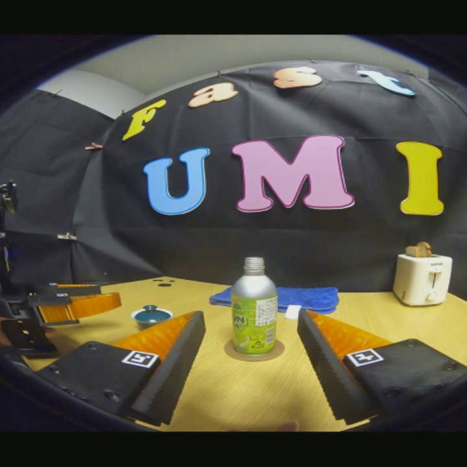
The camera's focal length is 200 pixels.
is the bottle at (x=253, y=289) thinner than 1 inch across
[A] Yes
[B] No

[B] No

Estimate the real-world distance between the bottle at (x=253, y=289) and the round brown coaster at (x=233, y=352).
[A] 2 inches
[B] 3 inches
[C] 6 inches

[C] 6 inches

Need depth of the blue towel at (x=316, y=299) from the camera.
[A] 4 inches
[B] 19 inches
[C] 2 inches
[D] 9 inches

[B] 19 inches

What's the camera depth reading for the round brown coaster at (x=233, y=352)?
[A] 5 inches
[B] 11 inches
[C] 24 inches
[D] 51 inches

[B] 11 inches

